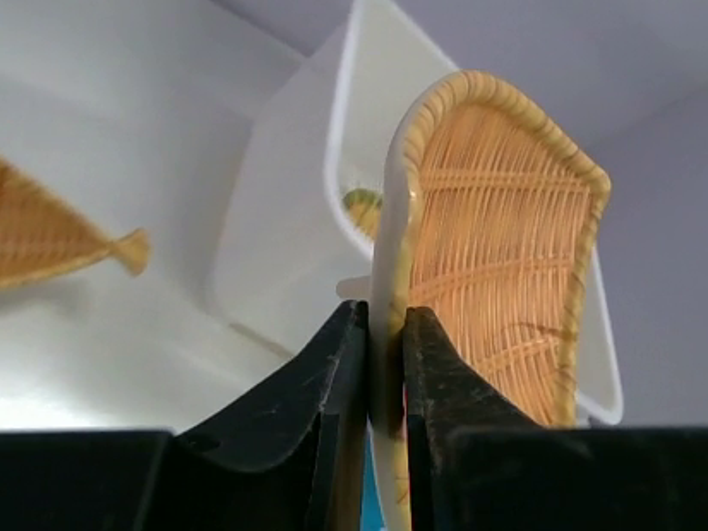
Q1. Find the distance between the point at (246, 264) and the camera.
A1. 17.9 inches

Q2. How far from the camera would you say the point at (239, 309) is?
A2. 19.0 inches

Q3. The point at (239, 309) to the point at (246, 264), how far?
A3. 1.7 inches

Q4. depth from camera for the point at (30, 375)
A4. 15.4 inches

